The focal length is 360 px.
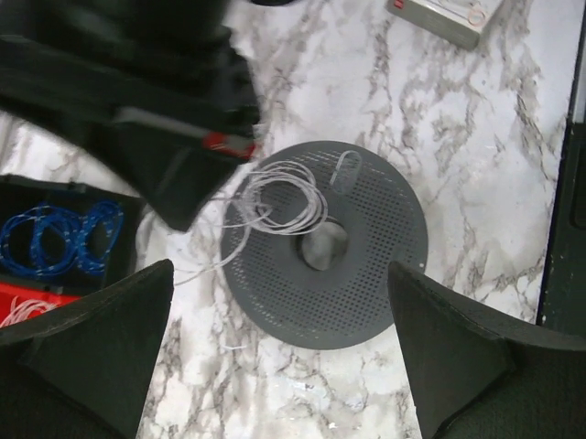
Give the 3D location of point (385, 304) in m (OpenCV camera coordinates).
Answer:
(0.081, 0.072, 0.324)

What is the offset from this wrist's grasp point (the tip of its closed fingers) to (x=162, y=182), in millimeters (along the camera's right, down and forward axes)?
(-57, -39, 21)

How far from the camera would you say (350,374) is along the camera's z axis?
385 mm

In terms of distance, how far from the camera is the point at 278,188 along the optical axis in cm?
35.8

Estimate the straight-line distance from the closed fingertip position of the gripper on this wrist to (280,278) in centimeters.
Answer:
19.9

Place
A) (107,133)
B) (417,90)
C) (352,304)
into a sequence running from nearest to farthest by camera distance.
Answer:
(107,133) → (352,304) → (417,90)

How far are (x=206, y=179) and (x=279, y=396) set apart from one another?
310mm

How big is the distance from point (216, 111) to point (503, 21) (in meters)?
0.427

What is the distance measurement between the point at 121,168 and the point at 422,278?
13.2 centimetres

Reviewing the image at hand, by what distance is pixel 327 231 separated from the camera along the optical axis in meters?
0.407

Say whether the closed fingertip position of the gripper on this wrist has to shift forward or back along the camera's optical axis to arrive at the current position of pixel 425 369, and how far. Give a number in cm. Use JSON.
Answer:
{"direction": "back", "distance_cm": 4.2}

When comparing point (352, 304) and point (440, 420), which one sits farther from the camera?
point (352, 304)

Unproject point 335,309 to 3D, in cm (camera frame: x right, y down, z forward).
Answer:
(3.6, 7.9, 33.2)

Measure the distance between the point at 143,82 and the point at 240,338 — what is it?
35.2 cm

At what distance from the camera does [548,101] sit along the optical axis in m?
0.381

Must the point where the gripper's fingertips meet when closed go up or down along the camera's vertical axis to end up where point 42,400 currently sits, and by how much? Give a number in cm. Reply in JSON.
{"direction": "down", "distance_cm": 1.7}

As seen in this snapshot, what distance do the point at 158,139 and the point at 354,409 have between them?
0.358 meters

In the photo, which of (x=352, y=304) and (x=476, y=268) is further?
(x=476, y=268)

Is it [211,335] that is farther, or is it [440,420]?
[211,335]

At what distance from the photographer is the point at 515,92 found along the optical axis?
0.389 m

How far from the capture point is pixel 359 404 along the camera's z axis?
0.379 metres

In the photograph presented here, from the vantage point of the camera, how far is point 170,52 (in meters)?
0.113

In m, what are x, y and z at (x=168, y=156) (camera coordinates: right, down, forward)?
(-0.056, -0.030, 0.157)

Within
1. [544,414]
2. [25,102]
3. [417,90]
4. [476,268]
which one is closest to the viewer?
[544,414]

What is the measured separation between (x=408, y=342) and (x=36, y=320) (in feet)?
0.360

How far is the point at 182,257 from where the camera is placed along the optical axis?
0.440 meters

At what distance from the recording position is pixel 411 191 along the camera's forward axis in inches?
13.05
